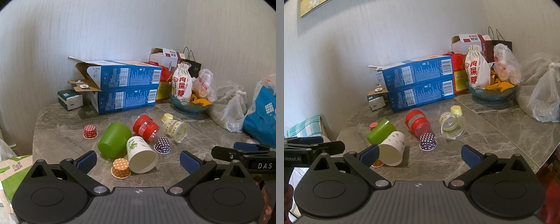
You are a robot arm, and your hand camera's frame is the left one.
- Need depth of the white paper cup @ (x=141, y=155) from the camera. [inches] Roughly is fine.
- 11 inches
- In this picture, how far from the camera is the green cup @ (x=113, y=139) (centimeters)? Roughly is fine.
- 32 centimeters
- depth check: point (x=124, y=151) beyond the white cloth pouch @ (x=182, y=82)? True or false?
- False
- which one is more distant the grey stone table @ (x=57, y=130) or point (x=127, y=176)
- The grey stone table @ (x=57, y=130)
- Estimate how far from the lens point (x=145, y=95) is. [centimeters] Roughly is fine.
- 62 centimeters
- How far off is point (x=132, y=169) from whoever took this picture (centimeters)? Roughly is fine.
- 29 centimeters
